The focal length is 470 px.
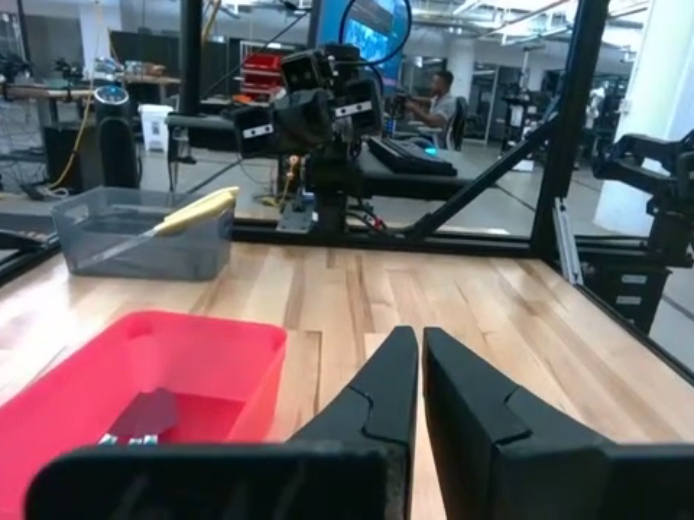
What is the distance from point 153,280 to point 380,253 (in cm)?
33.2

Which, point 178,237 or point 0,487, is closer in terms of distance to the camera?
point 0,487

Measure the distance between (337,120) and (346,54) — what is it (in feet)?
0.375

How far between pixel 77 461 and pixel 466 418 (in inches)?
2.03

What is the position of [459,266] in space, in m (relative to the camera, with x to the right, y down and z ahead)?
(0.173, 0.010, 0.712)

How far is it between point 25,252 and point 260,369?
42.0 centimetres

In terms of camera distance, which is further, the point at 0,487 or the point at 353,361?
the point at 353,361

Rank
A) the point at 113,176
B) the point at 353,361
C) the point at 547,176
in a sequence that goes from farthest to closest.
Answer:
1. the point at 113,176
2. the point at 547,176
3. the point at 353,361

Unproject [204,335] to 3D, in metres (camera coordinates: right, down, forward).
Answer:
(-0.109, 0.058, 0.367)

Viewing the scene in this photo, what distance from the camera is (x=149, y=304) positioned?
0.530m

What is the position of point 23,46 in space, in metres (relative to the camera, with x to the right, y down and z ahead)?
(-2.937, -1.945, 4.450)

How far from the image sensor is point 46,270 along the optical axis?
1.948ft

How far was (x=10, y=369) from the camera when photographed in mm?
402

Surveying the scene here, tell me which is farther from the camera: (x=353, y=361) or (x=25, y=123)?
(x=25, y=123)

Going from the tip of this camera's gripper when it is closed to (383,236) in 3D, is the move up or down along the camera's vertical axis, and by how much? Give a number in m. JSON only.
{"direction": "up", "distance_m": 0.059}

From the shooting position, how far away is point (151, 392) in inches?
14.69

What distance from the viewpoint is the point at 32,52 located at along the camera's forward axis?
457.8 centimetres

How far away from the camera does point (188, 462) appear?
0.116 ft

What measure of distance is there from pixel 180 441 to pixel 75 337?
0.636 feet

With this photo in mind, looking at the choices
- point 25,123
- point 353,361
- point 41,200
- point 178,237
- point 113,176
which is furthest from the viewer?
point 25,123

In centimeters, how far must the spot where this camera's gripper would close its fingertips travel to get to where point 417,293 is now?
50.2

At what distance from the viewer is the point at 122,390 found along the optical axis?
1.156ft

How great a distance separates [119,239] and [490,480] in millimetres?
593

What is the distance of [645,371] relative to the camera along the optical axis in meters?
0.452

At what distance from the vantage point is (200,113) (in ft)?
3.761

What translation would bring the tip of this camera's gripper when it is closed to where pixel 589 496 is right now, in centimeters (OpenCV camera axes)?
(0.3, 0.0, -7.1)

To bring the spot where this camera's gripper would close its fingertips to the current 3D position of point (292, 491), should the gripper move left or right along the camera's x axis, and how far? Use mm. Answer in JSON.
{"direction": "left", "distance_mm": 21}
